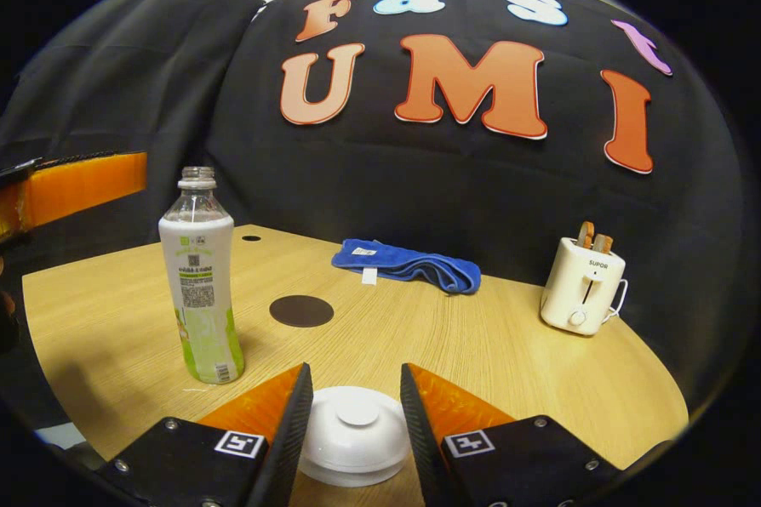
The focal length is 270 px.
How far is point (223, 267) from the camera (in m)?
0.185
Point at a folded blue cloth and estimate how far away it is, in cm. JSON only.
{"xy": [407, 264], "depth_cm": 58.7}
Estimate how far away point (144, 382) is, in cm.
17.7
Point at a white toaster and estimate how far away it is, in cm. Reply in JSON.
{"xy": [581, 286], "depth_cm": 32.0}
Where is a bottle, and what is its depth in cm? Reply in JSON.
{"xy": [200, 277], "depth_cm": 17.1}
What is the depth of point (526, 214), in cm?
52.9
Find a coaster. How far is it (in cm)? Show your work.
Location: (301, 310)
Opposite edges: (270, 311), (334, 311)
Apparent size = 334 - 270 = 64 px
Real size ≈ 9.6 cm
Distance from the camera = focal length * real size / apparent size = 270 * 9.6 / 64 = 40.5 cm
